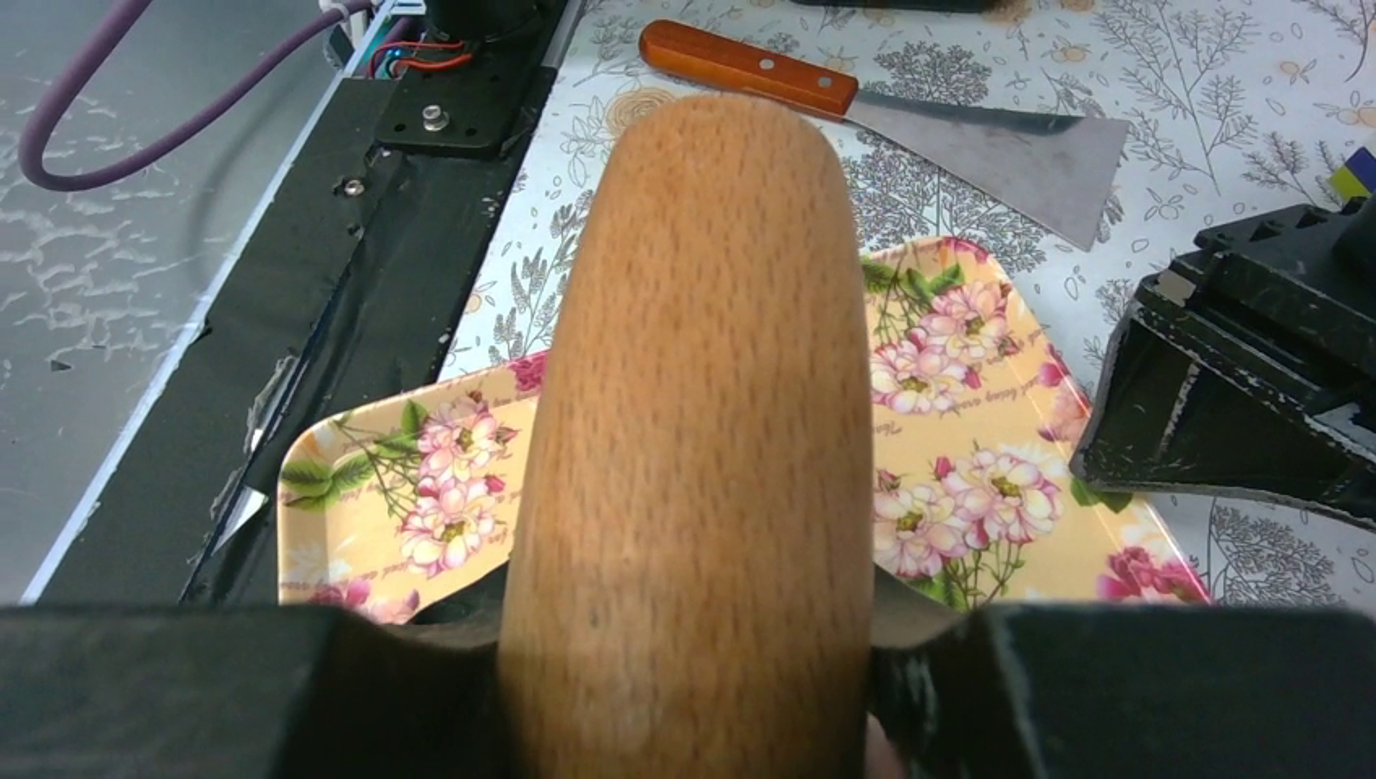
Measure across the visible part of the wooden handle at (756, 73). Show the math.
True size ≈ 11.3 cm
Endpoints: (642, 38), (849, 103)
Size in the image = √((849 − 642)² + (103 − 38)²) = 217 px
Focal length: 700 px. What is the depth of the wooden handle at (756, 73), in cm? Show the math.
Distance = focal length × true size ÷ size in the image = 700 × 11.3 ÷ 217 = 36.5 cm
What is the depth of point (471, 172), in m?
0.354
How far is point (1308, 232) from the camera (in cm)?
17.4
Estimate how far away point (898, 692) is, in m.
0.050
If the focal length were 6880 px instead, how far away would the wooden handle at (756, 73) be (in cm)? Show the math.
Distance = focal length × true size ÷ size in the image = 6880 × 11.3 ÷ 217 = 358.3 cm
